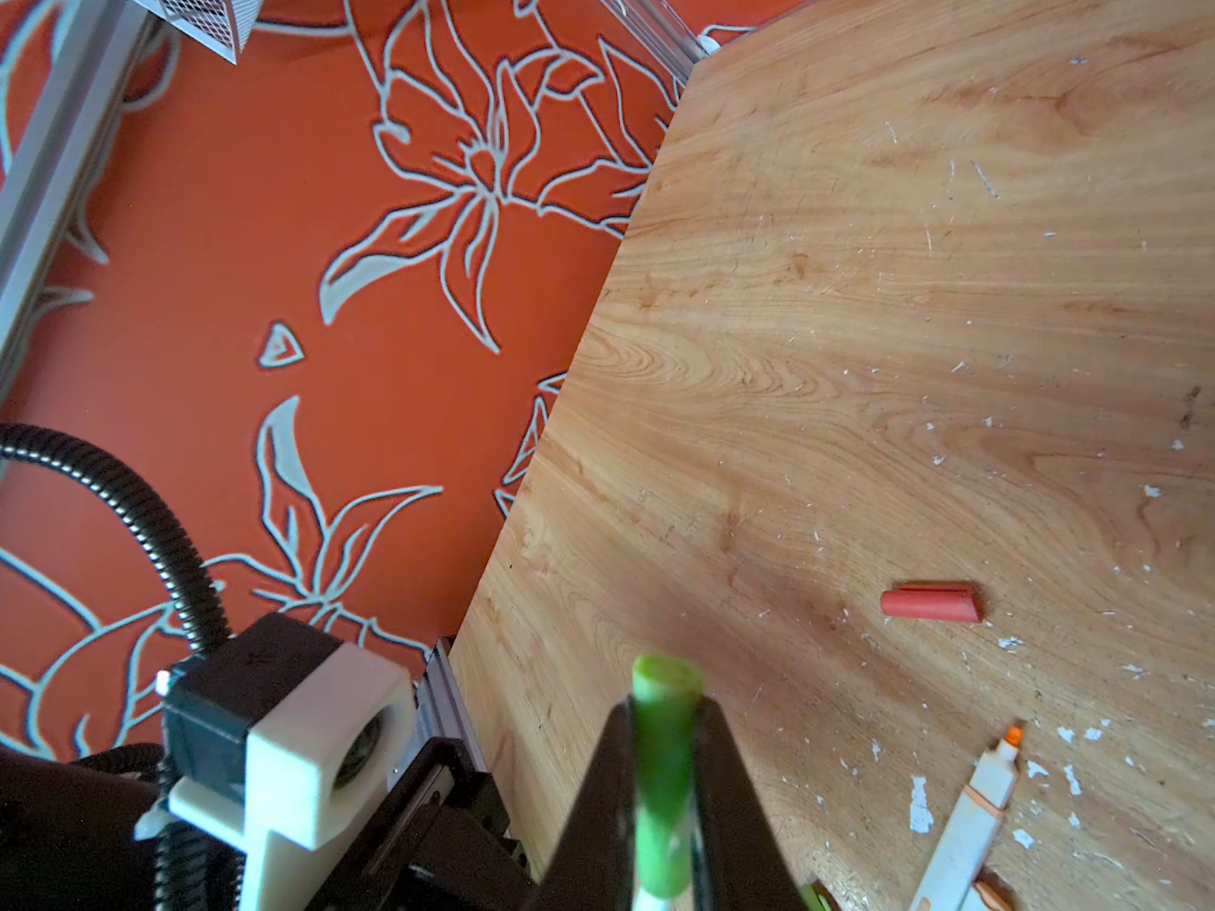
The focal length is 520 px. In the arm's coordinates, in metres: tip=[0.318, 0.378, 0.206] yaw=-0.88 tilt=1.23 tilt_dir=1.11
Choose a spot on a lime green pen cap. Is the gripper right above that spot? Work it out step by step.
Lime green pen cap: pixel (666, 676)
Going straight down, the gripper lands at: (661, 728)
Offset right in the picture ≈ 0.004 m
Offset up in the picture ≈ 0.007 m
Picture right, in the arm's axes = (cos(yaw), sin(yaw)) = (cos(-0.88), sin(-0.88)) = (0.637, -0.771)
Picture up, in the arm's axes = (-sin(yaw), cos(yaw)) = (0.771, 0.637)
Move = offset right * picture right + offset up * picture up = 0.004 * (0.637, -0.771) + 0.007 * (0.771, 0.637) = (0.008, 0.001) m
Target = tip + move = (0.318, 0.378) + (0.008, 0.001) = (0.326, 0.379) m
Length of the move = sqrt(0.008^2 + 0.001^2) = 0.008 m
Lined up (within 0.02 m)? 0.008 < 0.02, so yes
